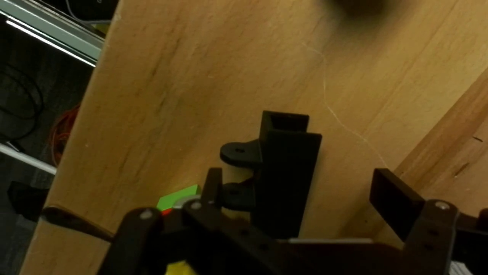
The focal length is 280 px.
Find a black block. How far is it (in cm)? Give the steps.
Position in the image: (288, 171)
Opposite edges: (221, 159), (311, 181)
Apparent span = sqrt((311 - 221)^2 + (181 - 159)^2) = 93 px
Actual span: about 5.6 cm
Distance from the camera = focal length * actual span / apparent span = 280 * 5.6 / 93 = 16.9 cm
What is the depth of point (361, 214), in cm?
22.4
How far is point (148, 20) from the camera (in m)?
0.161
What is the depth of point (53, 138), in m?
1.186
